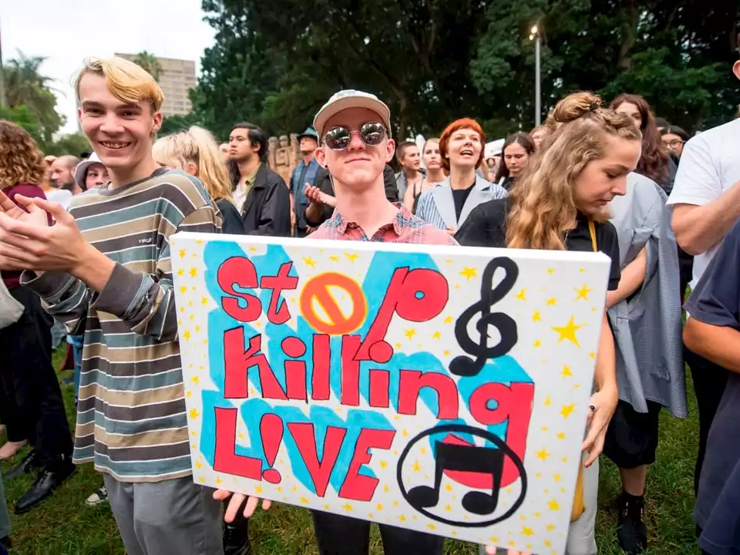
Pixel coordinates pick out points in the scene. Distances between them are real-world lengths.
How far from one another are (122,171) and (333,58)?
22.5m

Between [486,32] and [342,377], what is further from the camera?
[486,32]

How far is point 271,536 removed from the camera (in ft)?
8.83

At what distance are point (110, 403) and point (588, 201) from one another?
5.30ft

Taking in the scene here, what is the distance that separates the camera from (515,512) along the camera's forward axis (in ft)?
3.90

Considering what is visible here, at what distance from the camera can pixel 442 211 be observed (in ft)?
12.1

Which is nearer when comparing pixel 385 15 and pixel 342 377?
pixel 342 377

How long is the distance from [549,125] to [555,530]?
1.76m

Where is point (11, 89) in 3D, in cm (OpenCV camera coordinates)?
(-2877, -1510, 4067)

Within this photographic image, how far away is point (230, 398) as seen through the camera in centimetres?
130

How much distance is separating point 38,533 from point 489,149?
780 centimetres

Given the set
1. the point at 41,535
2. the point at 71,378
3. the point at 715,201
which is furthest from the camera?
the point at 71,378

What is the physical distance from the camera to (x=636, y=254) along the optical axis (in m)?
2.24

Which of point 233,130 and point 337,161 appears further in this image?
point 233,130

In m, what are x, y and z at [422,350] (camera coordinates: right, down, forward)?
(0.11, 0.16, 1.16)

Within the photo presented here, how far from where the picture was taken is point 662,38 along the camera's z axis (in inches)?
738

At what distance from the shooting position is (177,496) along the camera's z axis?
1.49 meters

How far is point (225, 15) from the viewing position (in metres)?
23.3

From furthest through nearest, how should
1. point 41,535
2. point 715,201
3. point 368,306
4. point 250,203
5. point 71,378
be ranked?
point 71,378, point 250,203, point 41,535, point 715,201, point 368,306

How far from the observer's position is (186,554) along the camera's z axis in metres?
1.51

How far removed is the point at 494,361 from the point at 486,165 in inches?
259

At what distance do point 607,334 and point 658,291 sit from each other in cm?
91

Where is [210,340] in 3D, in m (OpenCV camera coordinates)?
(-0.40, 0.16, 1.29)
